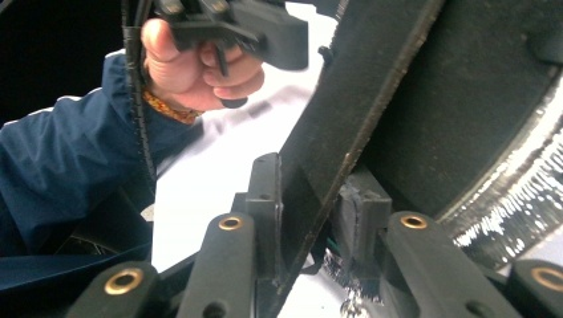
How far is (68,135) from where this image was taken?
0.952ft

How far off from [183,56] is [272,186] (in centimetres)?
16.1

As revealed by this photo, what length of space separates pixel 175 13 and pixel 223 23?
0.033 metres

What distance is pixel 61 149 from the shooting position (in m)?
0.293

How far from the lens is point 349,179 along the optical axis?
3.17 inches

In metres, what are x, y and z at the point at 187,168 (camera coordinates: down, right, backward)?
(0.010, -0.092, -0.286)

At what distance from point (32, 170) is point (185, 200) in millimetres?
182

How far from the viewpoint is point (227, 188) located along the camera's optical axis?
0.227m

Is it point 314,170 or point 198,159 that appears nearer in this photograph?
point 314,170

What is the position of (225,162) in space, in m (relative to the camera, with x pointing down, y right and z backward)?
(0.003, -0.049, -0.254)

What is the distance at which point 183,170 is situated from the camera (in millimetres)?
290

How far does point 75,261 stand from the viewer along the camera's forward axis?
299mm

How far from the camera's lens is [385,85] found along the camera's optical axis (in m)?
0.077

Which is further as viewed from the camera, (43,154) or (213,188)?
(43,154)

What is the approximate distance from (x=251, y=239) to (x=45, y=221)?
1.185 ft

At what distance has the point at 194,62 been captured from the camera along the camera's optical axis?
0.698ft
